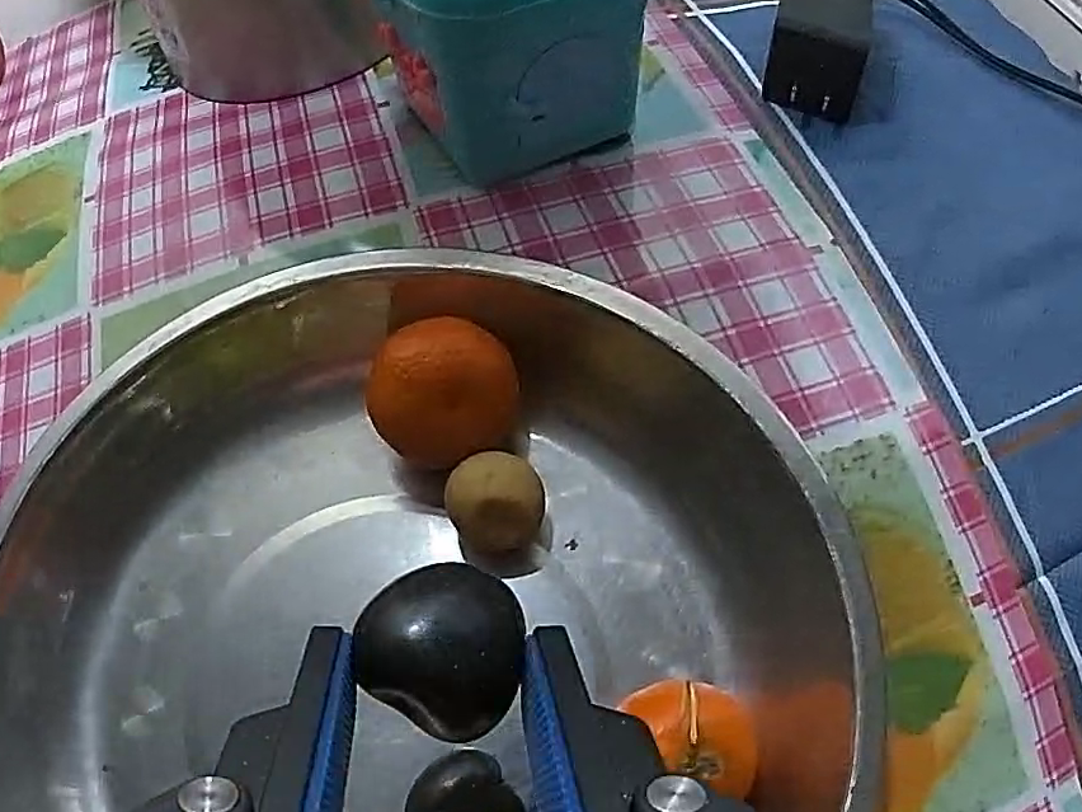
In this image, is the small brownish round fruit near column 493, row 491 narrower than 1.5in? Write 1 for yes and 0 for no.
1
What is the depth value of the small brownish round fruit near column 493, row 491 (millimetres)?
~189mm
